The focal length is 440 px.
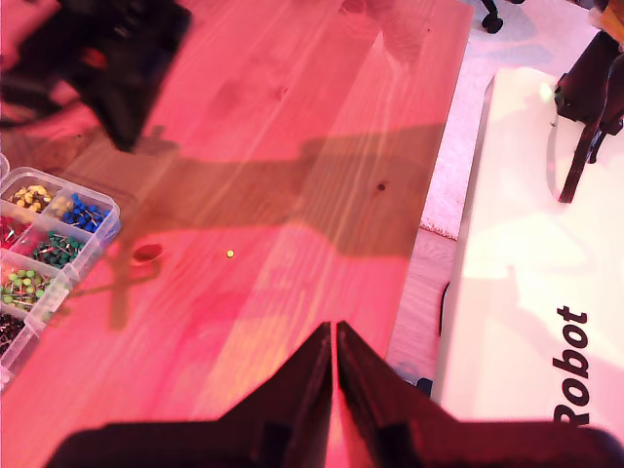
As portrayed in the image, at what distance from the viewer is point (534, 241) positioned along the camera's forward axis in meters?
0.301

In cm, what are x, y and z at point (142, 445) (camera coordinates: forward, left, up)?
(5.5, 2.2, -2.6)

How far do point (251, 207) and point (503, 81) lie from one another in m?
0.275

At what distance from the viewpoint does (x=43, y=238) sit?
23.9 cm

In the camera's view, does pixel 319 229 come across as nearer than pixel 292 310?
No

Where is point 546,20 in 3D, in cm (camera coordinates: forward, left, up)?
(228.2, -117.4, 112.6)

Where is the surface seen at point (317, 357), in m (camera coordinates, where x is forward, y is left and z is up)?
(0.106, 0.000, -0.028)

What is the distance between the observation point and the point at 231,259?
26.5 cm

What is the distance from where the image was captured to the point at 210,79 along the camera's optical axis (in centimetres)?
34.8

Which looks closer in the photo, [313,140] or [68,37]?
[68,37]

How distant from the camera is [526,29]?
2194mm

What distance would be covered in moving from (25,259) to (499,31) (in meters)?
2.396

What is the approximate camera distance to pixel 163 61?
218mm

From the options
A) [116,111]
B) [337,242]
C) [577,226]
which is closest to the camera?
[116,111]

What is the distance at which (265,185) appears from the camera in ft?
0.990

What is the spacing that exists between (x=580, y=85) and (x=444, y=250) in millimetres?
1012

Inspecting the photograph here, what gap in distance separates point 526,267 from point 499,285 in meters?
0.026

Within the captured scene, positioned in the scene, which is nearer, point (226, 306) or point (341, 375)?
point (341, 375)

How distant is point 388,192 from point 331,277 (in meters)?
0.086

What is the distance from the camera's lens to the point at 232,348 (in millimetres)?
237

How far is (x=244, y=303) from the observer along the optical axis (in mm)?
252

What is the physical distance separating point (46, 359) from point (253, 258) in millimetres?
117

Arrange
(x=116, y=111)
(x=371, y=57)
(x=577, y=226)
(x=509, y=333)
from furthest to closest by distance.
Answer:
(x=371, y=57), (x=577, y=226), (x=509, y=333), (x=116, y=111)
